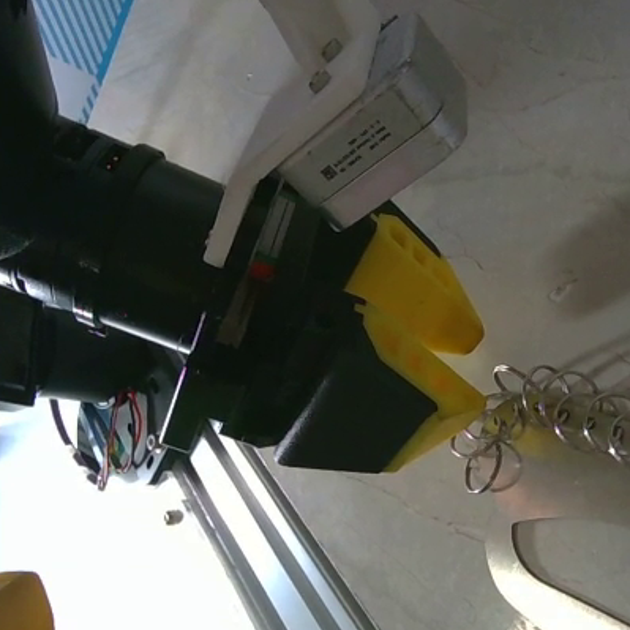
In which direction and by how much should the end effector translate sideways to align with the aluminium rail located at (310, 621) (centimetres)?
Measured left/right from the fingertips, the aluminium rail located at (310, 621) sits 2.1 centimeters to the left.
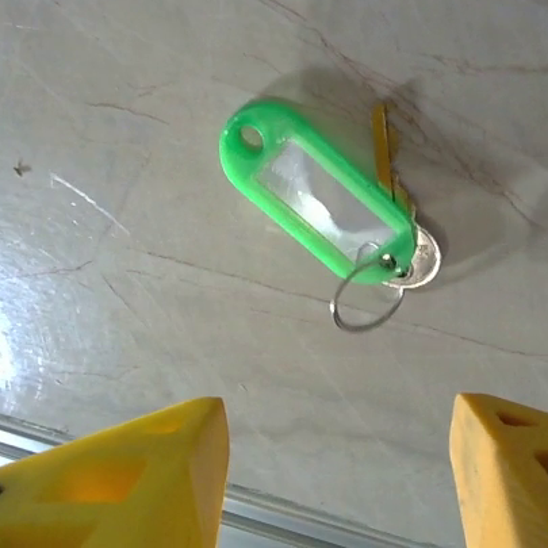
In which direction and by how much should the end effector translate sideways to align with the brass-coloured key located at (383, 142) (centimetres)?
Measured left/right from the fingertips, the brass-coloured key located at (383, 142) sits 0.9 centimeters to the right.
